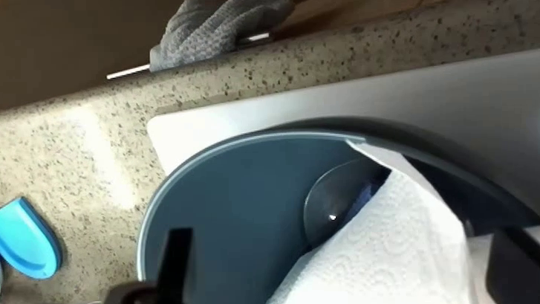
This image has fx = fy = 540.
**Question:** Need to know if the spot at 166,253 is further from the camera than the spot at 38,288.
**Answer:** No

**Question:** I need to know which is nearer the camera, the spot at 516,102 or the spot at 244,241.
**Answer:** The spot at 516,102, I think.

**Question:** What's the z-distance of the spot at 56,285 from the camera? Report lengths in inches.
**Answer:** The spot at 56,285 sits about 26.8 inches away.

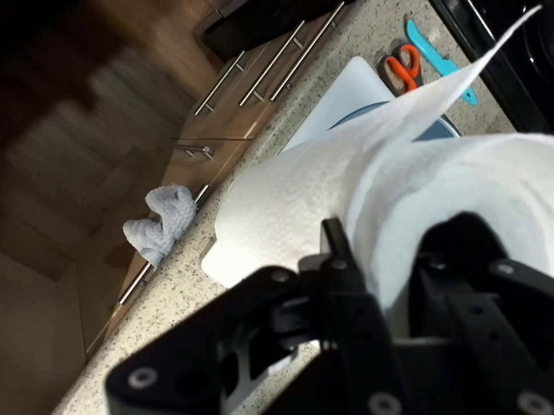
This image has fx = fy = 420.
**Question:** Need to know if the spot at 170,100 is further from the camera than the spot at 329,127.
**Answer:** Yes

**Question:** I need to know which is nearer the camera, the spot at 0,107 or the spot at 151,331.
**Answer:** The spot at 151,331, I think.

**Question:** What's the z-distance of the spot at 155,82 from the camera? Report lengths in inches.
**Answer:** The spot at 155,82 sits about 50.2 inches away.

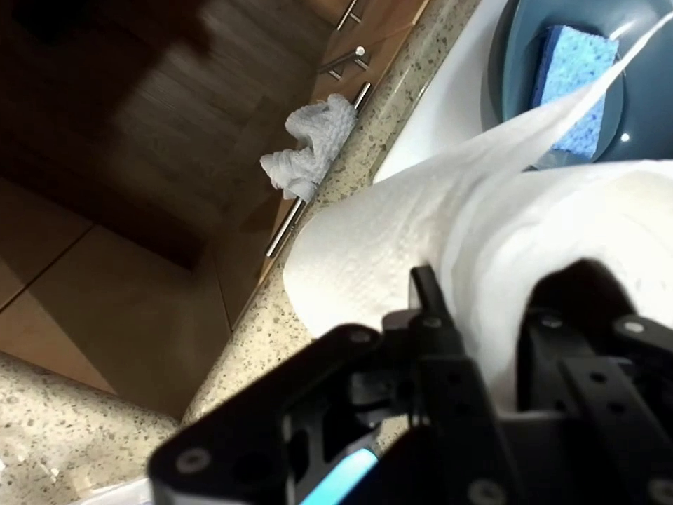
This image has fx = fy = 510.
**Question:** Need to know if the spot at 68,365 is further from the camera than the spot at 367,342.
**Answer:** Yes

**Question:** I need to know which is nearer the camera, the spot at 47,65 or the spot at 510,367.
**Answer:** The spot at 510,367, I think.

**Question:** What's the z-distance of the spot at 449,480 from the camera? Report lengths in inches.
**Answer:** The spot at 449,480 sits about 2.8 inches away.

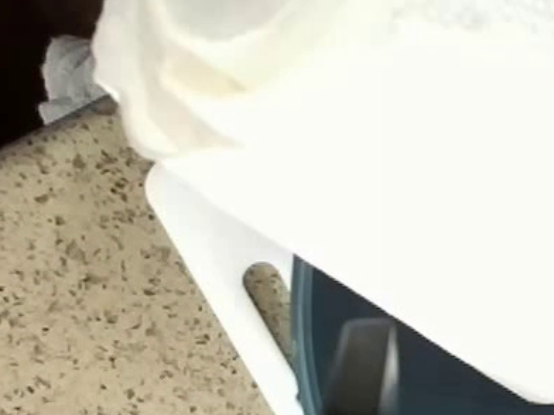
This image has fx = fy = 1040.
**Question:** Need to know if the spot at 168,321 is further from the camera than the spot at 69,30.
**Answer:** No

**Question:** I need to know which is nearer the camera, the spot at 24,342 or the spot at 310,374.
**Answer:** The spot at 310,374, I think.

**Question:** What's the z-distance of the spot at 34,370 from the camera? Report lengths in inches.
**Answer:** The spot at 34,370 sits about 18.7 inches away.

